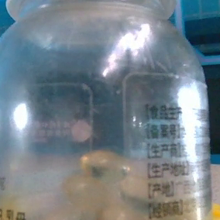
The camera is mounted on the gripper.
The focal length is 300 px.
**What's the distance from my viewpoint to the bottle @ (x=90, y=112)?**
1.8 inches

**What is the depth value of the point at (x=161, y=84)?**
1.9 inches

**Estimate the camera's range to the point at (x=217, y=39).**
24.5 inches

**Depth estimate for the point at (x=72, y=145), please.**
1.8 inches

**Give me the direct distance from the point at (x=217, y=39) to the bottle @ (x=90, y=112).**
24.9 inches

